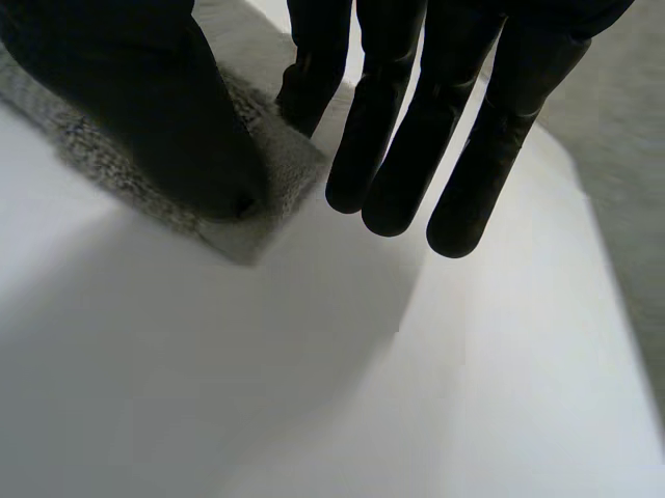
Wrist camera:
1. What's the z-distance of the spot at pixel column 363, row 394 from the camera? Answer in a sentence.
The depth of the spot at pixel column 363, row 394 is 136 millimetres.
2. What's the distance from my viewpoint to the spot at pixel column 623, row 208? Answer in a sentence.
In this image, the depth of the spot at pixel column 623, row 208 is roughly 600 millimetres.
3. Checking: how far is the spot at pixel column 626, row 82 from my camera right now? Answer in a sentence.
The spot at pixel column 626, row 82 lies at roughly 524 millimetres from the camera.
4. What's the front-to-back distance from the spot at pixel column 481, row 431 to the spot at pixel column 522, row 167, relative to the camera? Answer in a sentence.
Relative to the spot at pixel column 481, row 431, the spot at pixel column 522, row 167 is further back by 205 millimetres.
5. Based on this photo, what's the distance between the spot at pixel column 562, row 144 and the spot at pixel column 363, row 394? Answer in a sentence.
The segment joining the spot at pixel column 562, row 144 and the spot at pixel column 363, row 394 has a length of 591 millimetres.
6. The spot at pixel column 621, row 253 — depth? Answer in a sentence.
From the lens, the spot at pixel column 621, row 253 is about 634 millimetres away.
